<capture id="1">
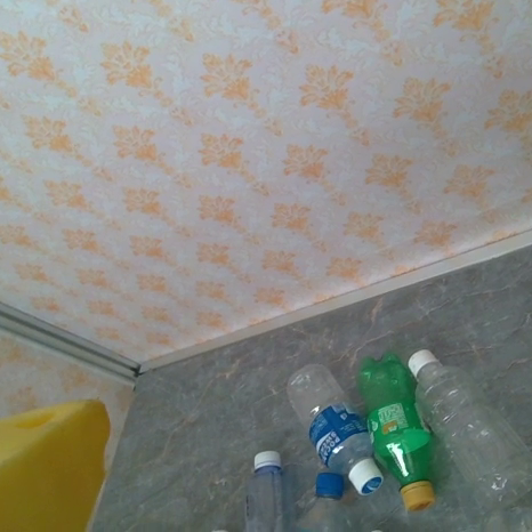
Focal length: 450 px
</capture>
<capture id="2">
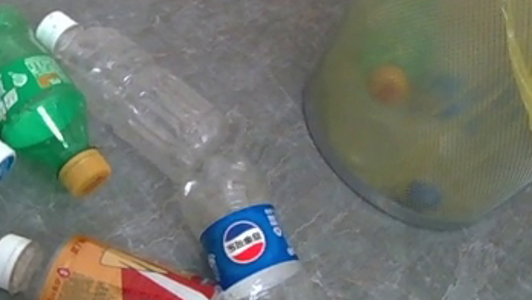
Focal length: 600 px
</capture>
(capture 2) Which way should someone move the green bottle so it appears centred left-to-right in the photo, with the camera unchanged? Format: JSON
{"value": "right"}
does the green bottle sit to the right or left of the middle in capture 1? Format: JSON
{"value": "right"}
